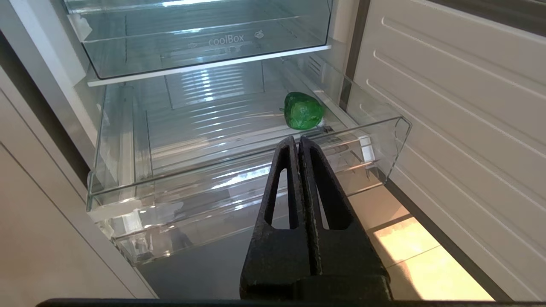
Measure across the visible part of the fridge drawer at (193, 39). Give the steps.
Real span ~ 43.3 cm
Opposite edges: (79, 39), (326, 39)
Apparent span = 326 - 79 = 247 px
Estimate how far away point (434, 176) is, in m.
0.422
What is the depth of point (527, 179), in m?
0.310
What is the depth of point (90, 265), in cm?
69.9
